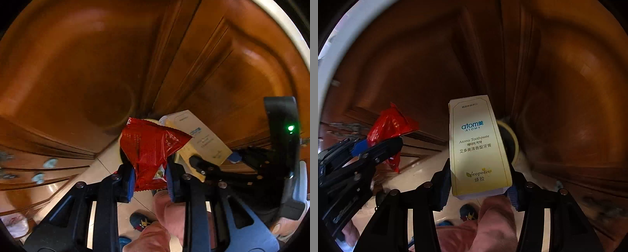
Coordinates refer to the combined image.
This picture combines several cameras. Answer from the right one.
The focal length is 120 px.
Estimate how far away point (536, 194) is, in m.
0.064
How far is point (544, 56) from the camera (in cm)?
12.3
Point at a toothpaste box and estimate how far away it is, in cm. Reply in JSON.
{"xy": [477, 147], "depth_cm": 10.4}
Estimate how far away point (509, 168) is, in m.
0.089
